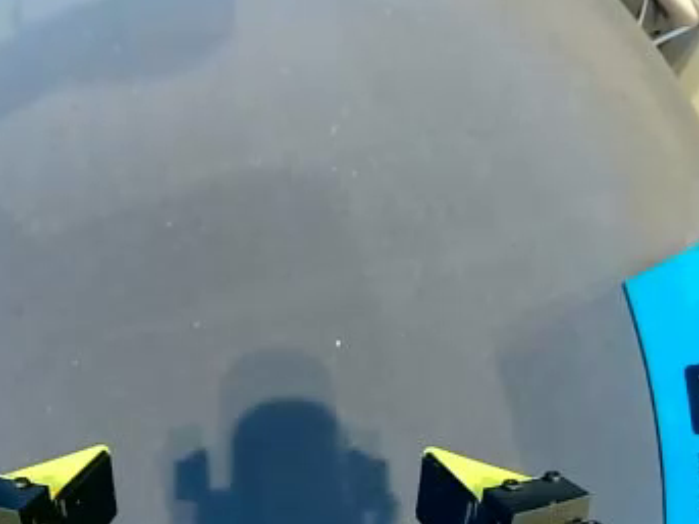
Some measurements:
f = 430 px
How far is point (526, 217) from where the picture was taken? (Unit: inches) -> 12.1 inches
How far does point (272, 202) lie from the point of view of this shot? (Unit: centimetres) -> 27.7 centimetres
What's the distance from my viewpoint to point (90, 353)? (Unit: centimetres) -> 22.8 centimetres
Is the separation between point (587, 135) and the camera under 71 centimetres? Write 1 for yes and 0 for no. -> 1
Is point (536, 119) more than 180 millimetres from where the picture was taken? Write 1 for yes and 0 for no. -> 1
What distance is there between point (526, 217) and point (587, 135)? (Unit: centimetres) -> 13.3 centimetres
